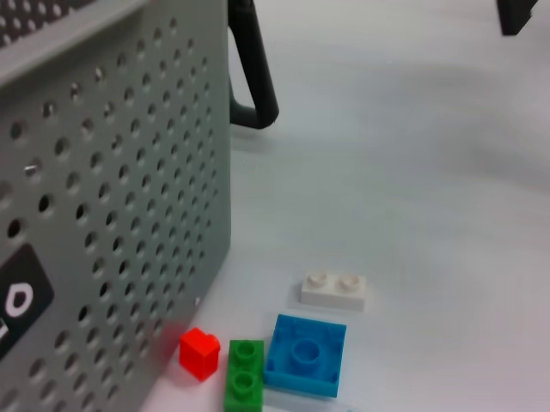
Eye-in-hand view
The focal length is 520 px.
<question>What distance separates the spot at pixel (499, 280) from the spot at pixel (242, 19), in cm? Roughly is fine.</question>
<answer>21 cm.</answer>
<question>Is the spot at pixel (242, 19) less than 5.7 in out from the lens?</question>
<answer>No.</answer>
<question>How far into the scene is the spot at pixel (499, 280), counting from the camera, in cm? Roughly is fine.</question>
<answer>27 cm.</answer>
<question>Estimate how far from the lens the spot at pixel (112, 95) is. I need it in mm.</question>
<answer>145 mm.</answer>
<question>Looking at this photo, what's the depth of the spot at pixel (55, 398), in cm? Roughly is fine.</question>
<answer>15 cm.</answer>
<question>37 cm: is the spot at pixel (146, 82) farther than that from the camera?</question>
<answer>No.</answer>
